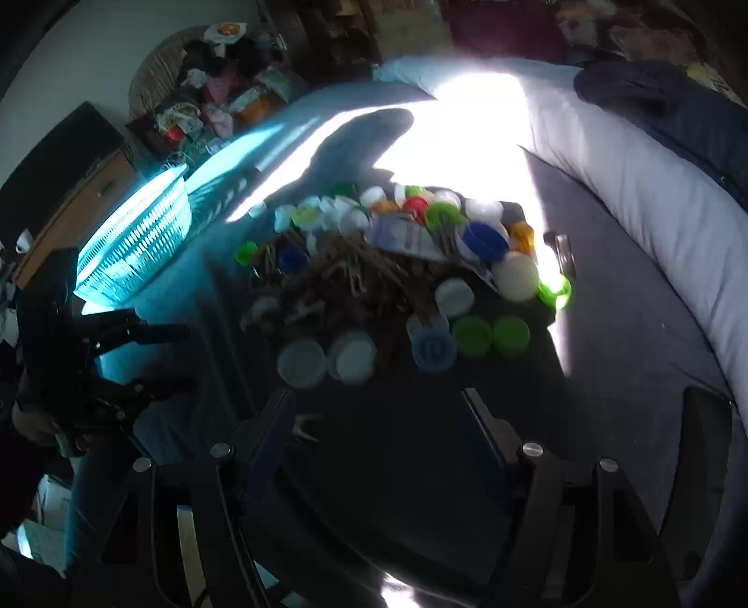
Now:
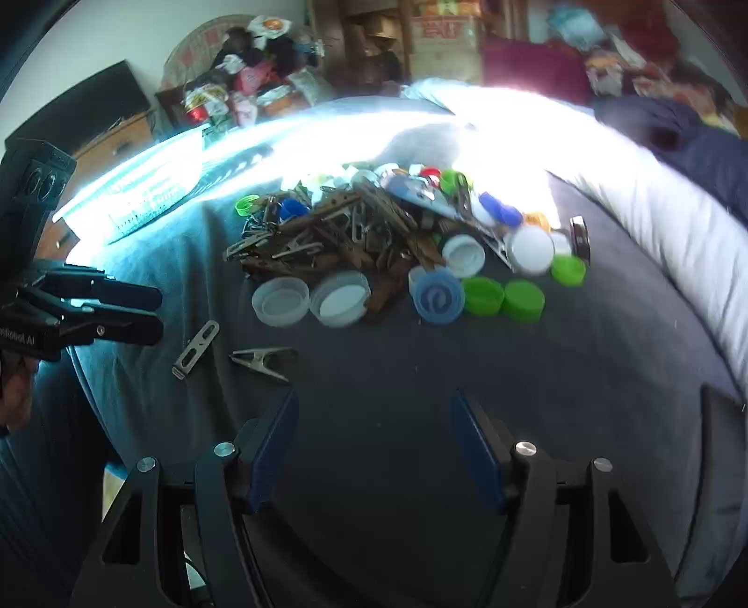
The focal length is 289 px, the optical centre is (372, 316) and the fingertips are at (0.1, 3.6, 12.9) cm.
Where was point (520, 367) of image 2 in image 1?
[505, 405]
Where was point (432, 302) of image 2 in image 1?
[429, 353]
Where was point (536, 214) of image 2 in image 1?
[522, 229]
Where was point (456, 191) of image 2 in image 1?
[441, 232]
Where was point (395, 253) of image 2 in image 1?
[392, 305]
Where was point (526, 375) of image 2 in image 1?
[510, 412]
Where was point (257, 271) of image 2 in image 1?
[274, 338]
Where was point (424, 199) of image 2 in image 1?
[411, 248]
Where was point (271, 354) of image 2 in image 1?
[306, 420]
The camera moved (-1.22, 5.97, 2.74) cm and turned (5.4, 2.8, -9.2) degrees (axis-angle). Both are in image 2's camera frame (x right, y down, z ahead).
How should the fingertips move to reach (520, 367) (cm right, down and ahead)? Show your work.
Match in image 1: (505, 405)
Lens distortion: too large to triangulate
Estimated depth ≈ 14.6 cm
Right of the camera ≈ 8.3 cm
Down from the camera ≈ 2.9 cm
From the fingertips = (right, down, depth) − fingertips = (8.3, 2.9, 14.6) − (0.1, 3.6, 12.9) = (8.2, -0.7, 1.7) cm
Would closing now pinch that exact spot? no
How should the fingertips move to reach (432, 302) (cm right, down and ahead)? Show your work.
Match in image 1: (429, 353)
Lens distortion: small
Corrected for the turn = (429, 353) rotated by (-5.4, -2.8, 9.2) degrees = (407, 388)
Disparity in y = 388 − 302 = 86 px
Pixels from centre = 388 − 316 = 72 px
Depth = (focal length × move down − pixels from centre × move ahead) / disparity = (289 × 5.97 − 72 × 2.74) / 86 = (1725.33 − 197.28) / 86 = 1528.05 / 86 = 17.8 cm
Right of the camera = (x − centre x) × depth / focal length = (432 − 372) × 17.8 / 289 = 3.7 cm
Down from the camera = (y − centre y) × depth / focal length = (302 − 316) × 17.8 / 289 = -0.9 cm
From the fingertips = (right, down, depth) − fingertips = (3.7, -0.9, 17.8) − (0.1, 3.6, 12.9) = (3.6, -4.5, 4.9) cm
Would closing now pinch that exact spot? no
